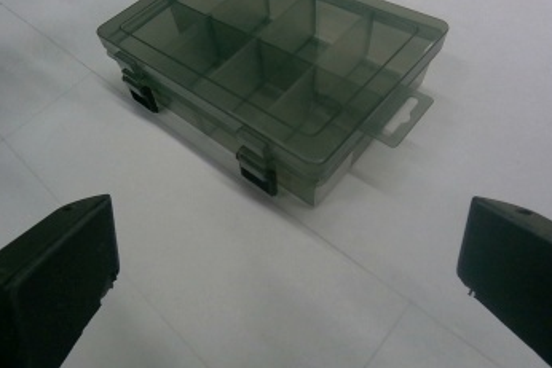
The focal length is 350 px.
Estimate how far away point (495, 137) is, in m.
0.218
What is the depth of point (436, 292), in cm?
17.9
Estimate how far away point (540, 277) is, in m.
0.070
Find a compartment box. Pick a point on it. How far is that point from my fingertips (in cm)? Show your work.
Where the fingertips would meet: at (282, 209), depth ≈ 11.2 cm
Compartment box: at (315, 69), depth ≈ 21.2 cm
Ahead = object depth - fingertip depth = 21.2 - 11.2 = 10.0 cm
Right of the fingertips ≈ 2.8 cm
Down from the fingertips ≈ -8.0 cm
Distance = sqrt(ahead^2 + right^2 + down^2) = sqrt(10.0^2 + 2.8^2 + (-8.0)^2) = 13.1 cm
